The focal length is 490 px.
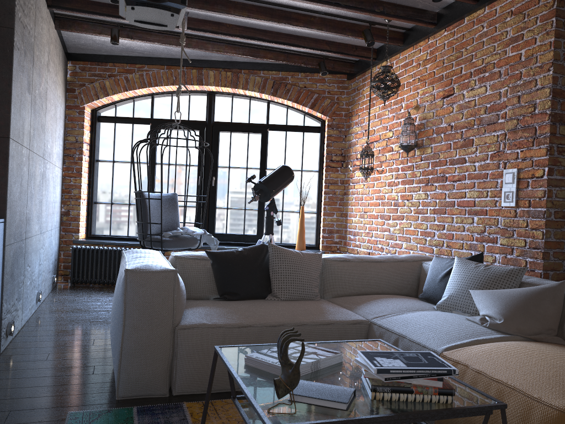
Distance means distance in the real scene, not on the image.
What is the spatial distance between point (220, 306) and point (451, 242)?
2.05 metres

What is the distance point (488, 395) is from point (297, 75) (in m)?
4.87

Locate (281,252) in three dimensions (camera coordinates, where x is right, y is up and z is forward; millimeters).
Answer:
(-5, -240, 3190)

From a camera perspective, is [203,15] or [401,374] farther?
[203,15]

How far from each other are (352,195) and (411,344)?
334cm

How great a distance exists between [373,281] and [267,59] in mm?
2901

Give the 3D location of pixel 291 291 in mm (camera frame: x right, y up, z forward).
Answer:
(58, -484, 3118)

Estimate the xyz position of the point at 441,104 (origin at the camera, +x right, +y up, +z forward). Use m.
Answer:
(1.34, 0.94, 4.13)

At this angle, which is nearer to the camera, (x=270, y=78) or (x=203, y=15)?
(x=203, y=15)

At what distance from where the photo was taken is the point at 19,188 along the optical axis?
3.35 meters

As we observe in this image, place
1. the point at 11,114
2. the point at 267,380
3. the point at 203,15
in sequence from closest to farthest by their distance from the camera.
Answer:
the point at 267,380
the point at 11,114
the point at 203,15

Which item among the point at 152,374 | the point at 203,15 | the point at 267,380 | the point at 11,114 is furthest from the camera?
the point at 203,15

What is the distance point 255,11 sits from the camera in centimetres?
420

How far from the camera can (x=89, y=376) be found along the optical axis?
272cm

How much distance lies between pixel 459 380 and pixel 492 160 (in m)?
2.28

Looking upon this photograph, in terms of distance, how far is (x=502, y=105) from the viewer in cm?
347

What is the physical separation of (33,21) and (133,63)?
2.22 metres

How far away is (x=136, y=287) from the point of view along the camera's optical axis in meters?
2.40

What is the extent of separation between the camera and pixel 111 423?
83.6 inches

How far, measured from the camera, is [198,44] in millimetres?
5072

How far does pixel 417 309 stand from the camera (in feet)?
9.83

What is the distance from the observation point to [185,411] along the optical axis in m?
2.29

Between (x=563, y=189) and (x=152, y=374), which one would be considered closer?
(x=152, y=374)
